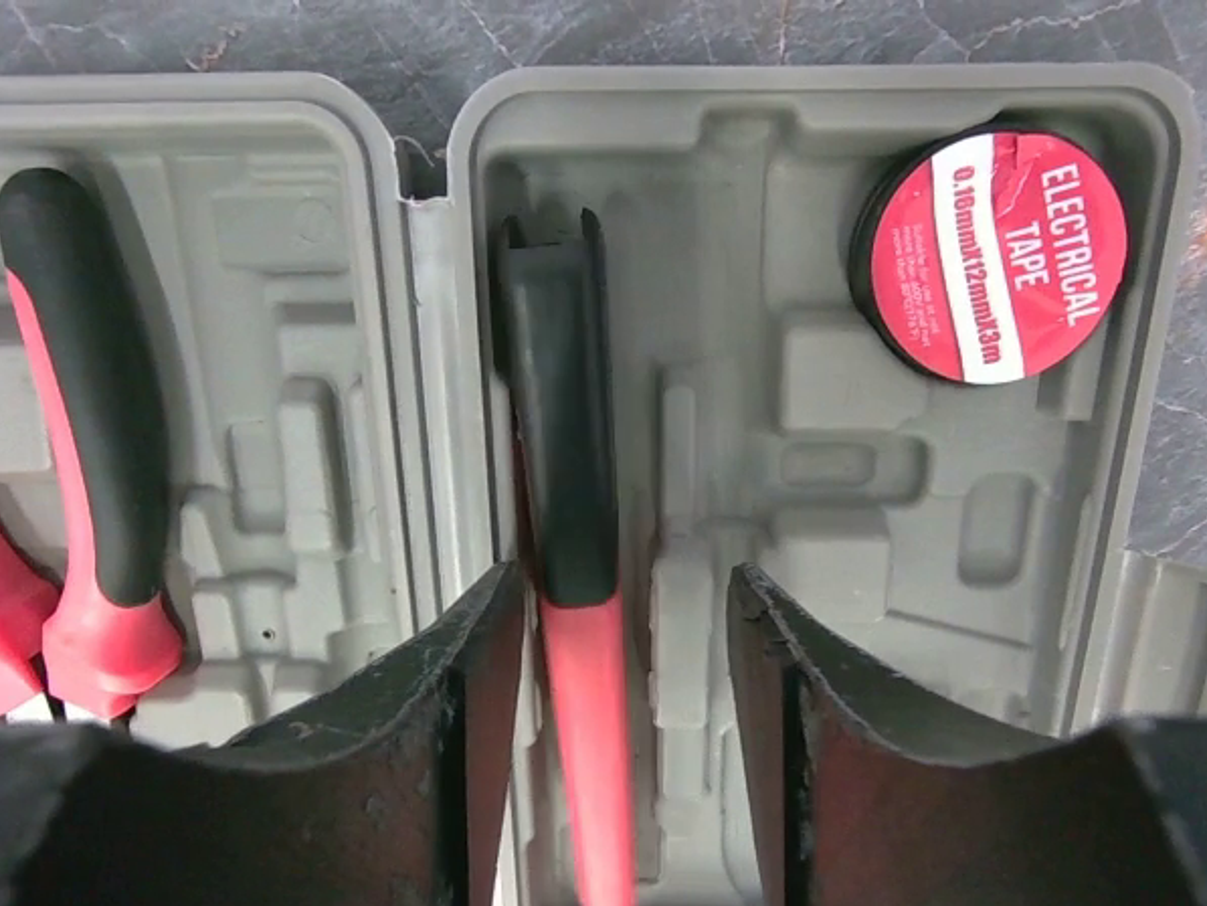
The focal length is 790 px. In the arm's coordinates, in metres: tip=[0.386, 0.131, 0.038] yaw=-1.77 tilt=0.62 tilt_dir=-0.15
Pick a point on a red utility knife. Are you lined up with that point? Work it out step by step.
Red utility knife: pixel (550, 284)
Where the gripper would land if lowered straight down: (624, 582)
Offset right in the image ~ -0.012 m
Offset up in the image ~ 0.055 m
Image right, in the arm's axes = (cos(yaw), sin(yaw)) = (cos(-1.77), sin(-1.77)) = (-0.198, -0.980)
Image up, in the arm's axes = (-sin(yaw), cos(yaw)) = (0.980, -0.198)
Move = offset right * image right + offset up * image up = -0.012 * (-0.198, -0.980) + 0.055 * (0.980, -0.198) = (0.056, 0.001) m
New position = tip + move = (0.386, 0.131) + (0.056, 0.001) = (0.442, 0.132) m
Length of the move = sqrt(0.056**2 + 0.001**2) = 0.056 m
Lined up (within 0.02 m)? 0.056 >= 0.02, so no
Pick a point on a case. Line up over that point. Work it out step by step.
Case: pixel (947, 524)
Where the gripper would land if lowered straight down: (624, 582)
Offset right in the image ~ 0.065 m
Offset up in the image ~ 0.007 m
Image right, in the arm's axes = (cos(yaw), sin(yaw)) = (cos(-1.77), sin(-1.77)) = (-0.198, -0.980)
Image up, in the arm's axes = (-sin(yaw), cos(yaw)) = (0.980, -0.198)
Move = offset right * image right + offset up * image up = 0.065 * (-0.198, -0.980) + 0.007 * (0.980, -0.198) = (-0.006, -0.065) m
New position = tip + move = (0.386, 0.131) + (-0.006, -0.065) = (0.380, 0.066) m
Length of the move = sqrt((-0.006)**2 + (-0.065)**2) = 0.065 m
Lined up to begin with (within 0.02 m)? 0.065 >= 0.02, so no
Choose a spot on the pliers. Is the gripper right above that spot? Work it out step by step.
Pliers: pixel (106, 638)
Where the gripper would land if lowered straight down: (624, 582)
Offset right in the image ~ -0.104 m
Offset up in the image ~ -0.013 m
Image right, in the arm's axes = (cos(yaw), sin(yaw)) = (cos(-1.77), sin(-1.77)) = (-0.198, -0.980)
Image up, in the arm's axes = (-sin(yaw), cos(yaw)) = (0.980, -0.198)
Move = offset right * image right + offset up * image up = -0.104 * (-0.198, -0.980) + (-0.013) * (0.980, -0.198) = (0.008, 0.104) m
New position = tip + move = (0.386, 0.131) + (0.008, 0.104) = (0.394, 0.235) m
Length of the move = sqrt(0.008**2 + 0.104**2) = 0.104 m
Lined up (within 0.02 m)? 0.104 >= 0.02, so no
